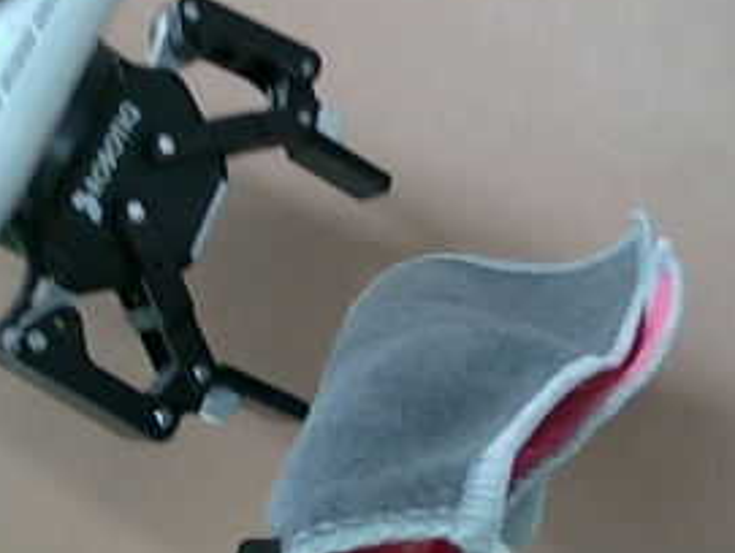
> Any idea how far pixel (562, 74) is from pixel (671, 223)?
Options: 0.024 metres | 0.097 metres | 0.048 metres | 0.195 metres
0.097 metres
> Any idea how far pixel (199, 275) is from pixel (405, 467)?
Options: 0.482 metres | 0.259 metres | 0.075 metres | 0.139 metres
0.482 metres
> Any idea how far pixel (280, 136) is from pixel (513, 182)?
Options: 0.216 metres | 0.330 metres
0.216 metres
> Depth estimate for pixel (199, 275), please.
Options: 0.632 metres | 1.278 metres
0.632 metres
